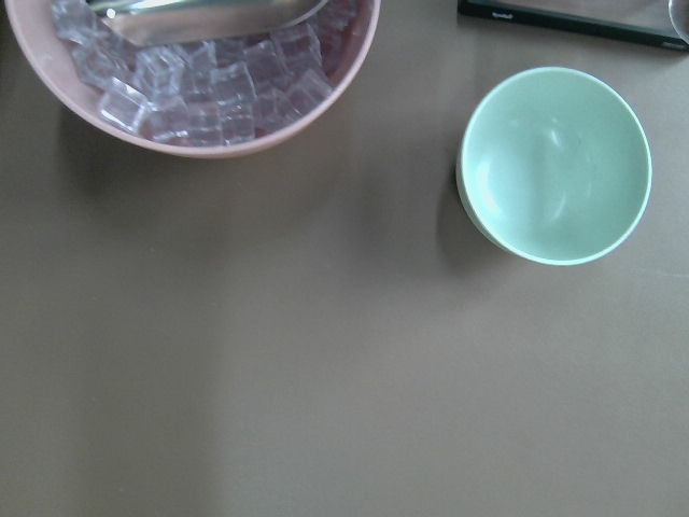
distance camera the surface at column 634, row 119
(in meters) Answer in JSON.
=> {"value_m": 0.339}
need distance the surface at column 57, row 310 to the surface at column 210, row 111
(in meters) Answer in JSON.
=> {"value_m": 0.172}
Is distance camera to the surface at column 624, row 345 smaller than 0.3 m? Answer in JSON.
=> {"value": false}
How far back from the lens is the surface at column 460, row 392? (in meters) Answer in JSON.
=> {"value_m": 0.367}
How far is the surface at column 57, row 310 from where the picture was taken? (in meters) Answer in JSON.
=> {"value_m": 0.337}
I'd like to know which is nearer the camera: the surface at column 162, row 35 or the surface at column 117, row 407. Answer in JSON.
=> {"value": "surface at column 162, row 35"}
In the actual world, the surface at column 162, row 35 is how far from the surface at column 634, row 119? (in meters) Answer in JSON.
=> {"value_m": 0.309}
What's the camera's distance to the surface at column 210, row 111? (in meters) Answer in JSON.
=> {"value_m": 0.303}
